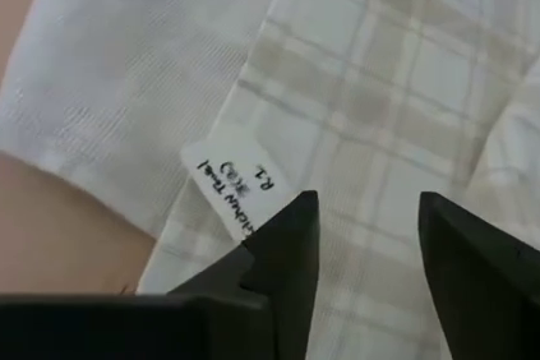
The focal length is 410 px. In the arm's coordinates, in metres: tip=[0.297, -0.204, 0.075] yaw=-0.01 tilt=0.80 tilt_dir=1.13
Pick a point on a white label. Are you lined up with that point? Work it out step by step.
White label: pixel (236, 183)
Going straight down, the gripper lands at: (287, 240)
Offset right in the picture ≈ -0.022 m
Offset up in the picture ≈ 0.023 m
Picture right, in the arm's axes = (cos(yaw), sin(yaw)) = (cos(-0.01), sin(-0.01)) = (1.000, -0.010)
Picture up, in the arm's axes = (-sin(yaw), cos(yaw)) = (0.010, 1.000)
Move = offset right · picture right + offset up · picture up = -0.022 · (1.000, -0.010) + 0.023 · (0.010, 1.000) = (-0.022, 0.023) m
Goal = tip + move = (0.297, -0.204) + (-0.022, 0.023) = (0.275, -0.181) m
Distance to move = √((-0.022)² + 0.023²) = 0.032 m
Lined up (within 0.02 m)? 0.032 ≥ 0.02, so no
